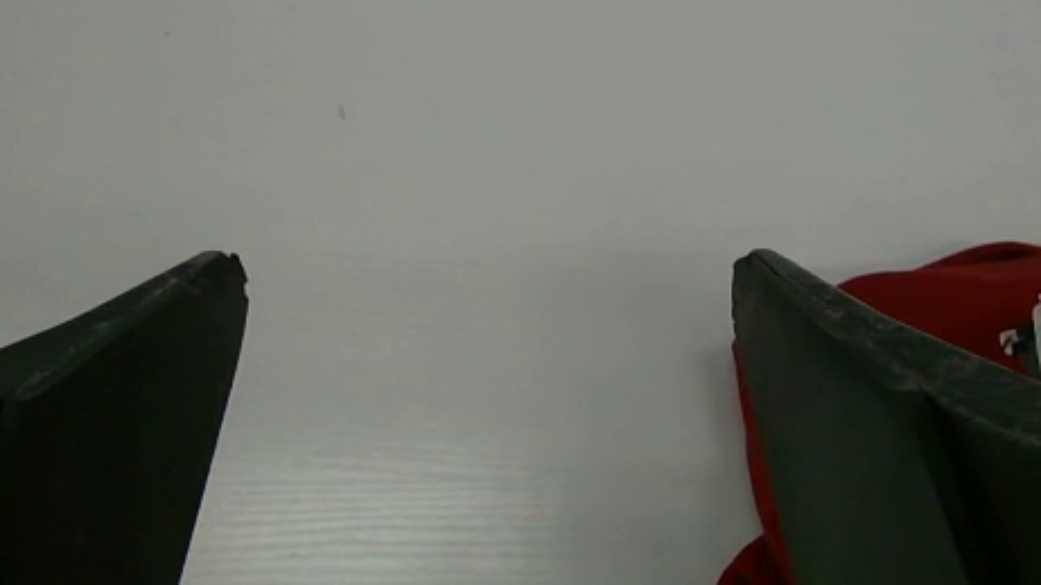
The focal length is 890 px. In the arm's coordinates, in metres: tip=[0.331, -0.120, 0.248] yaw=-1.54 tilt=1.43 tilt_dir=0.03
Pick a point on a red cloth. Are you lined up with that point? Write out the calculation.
Red cloth: at (972, 294)
Going straight down, the gripper lands at: (504, 511)
Offset right in the image ≈ 0.178 m
Offset up in the image ≈ 0.068 m
Image right, in the arm's axes = (cos(yaw), sin(yaw)) = (cos(-1.54), sin(-1.54)) = (0.031, -1.000)
Image up, in the arm's axes = (-sin(yaw), cos(yaw)) = (1.000, 0.031)
Move = offset right × image right + offset up × image up = 0.178 × (0.031, -1.000) + 0.068 × (1.000, 0.031) = (0.074, -0.176) m
Target = tip + move = (0.331, -0.120) + (0.074, -0.176) = (0.405, -0.296) m
Length of the move = √(0.074² + (-0.176)²) = 0.191 m
Lined up (within 0.02 m)? 0.191 ≥ 0.02, so no
